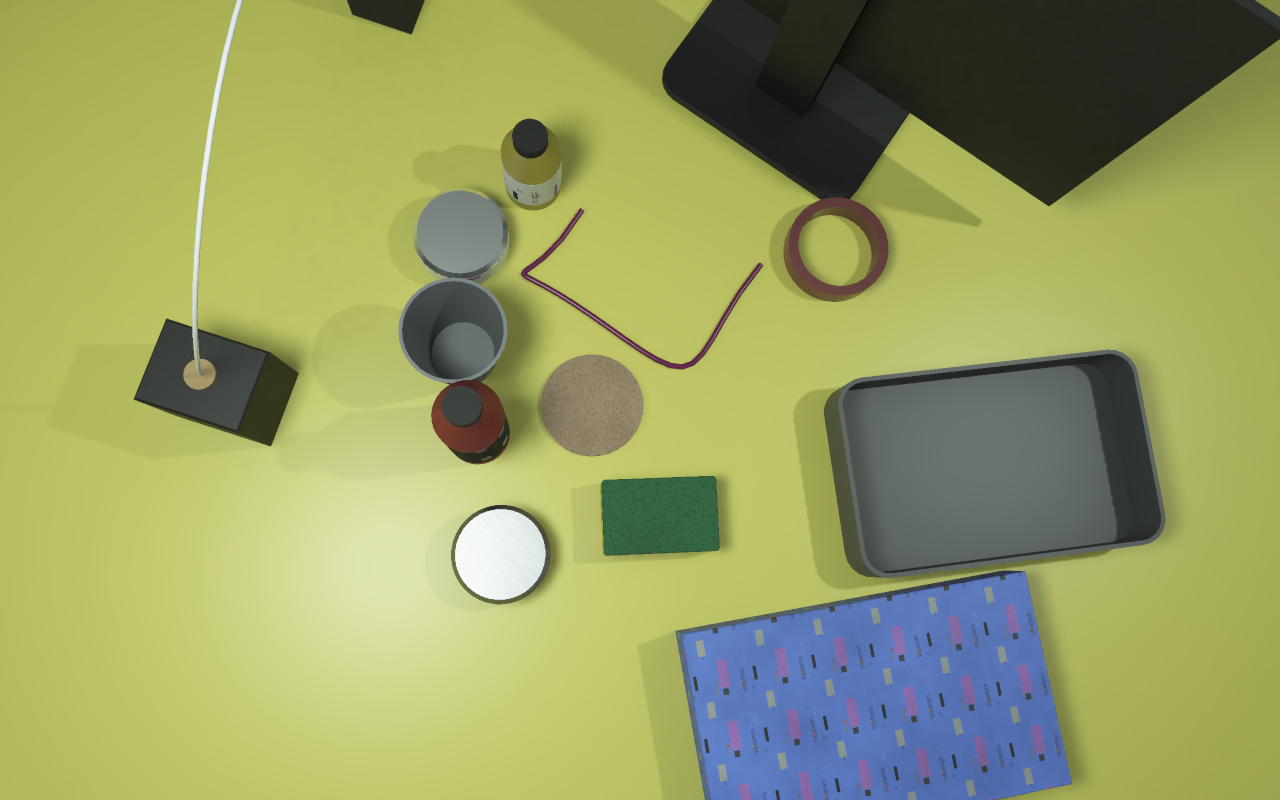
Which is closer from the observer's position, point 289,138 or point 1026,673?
point 1026,673

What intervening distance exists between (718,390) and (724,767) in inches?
13.00

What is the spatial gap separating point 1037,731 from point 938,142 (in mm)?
552

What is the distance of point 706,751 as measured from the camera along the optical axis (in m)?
0.895

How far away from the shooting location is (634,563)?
3.165 ft

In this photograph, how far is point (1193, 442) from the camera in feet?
3.351

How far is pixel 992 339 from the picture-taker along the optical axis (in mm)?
1022

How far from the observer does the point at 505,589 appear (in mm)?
918

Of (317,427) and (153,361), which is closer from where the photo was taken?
(153,361)

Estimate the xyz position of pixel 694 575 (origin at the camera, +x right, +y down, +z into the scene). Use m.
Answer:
(0.049, 0.158, 0.967)

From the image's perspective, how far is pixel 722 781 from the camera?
0.892m

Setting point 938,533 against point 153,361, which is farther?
point 938,533

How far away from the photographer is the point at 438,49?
1.023 meters

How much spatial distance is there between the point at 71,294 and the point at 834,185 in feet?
2.315

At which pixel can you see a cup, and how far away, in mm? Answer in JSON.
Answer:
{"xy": [453, 330], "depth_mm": 980}

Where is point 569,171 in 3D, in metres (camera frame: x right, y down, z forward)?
(-0.067, -0.216, 1.015)

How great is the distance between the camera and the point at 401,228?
99.4 cm

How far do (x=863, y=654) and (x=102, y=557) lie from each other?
66.2cm
